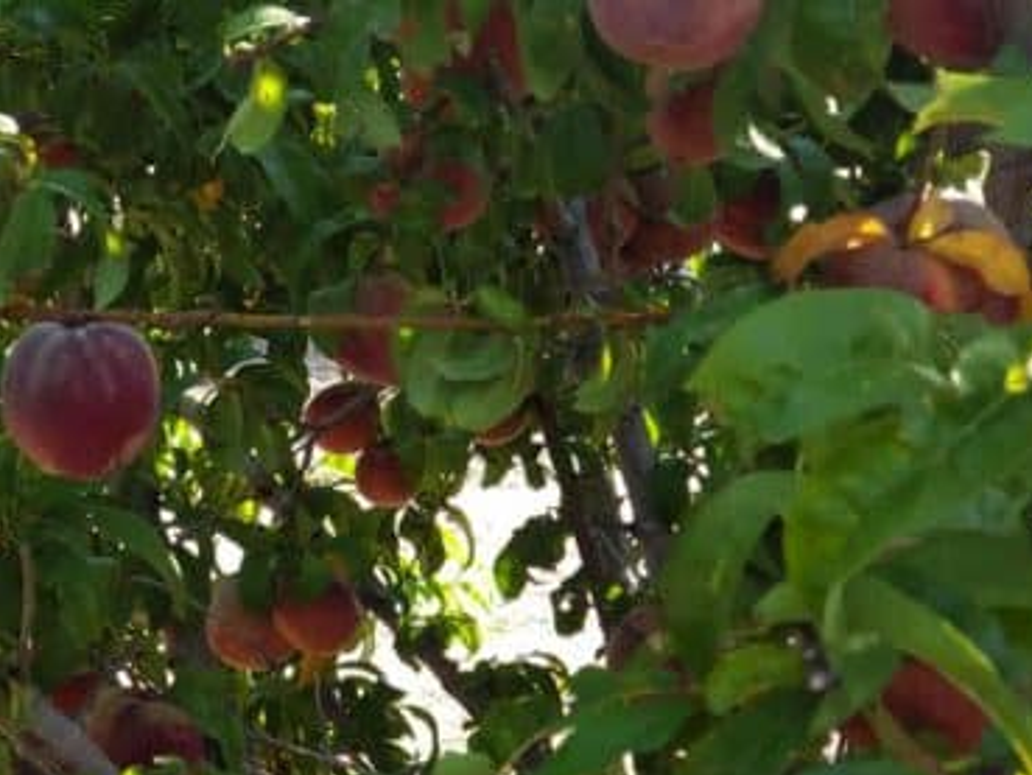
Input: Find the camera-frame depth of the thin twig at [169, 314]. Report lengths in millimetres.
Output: 1344 mm.
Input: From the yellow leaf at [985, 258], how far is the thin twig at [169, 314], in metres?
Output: 0.303 m.
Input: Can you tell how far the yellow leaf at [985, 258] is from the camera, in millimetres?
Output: 1309 mm.
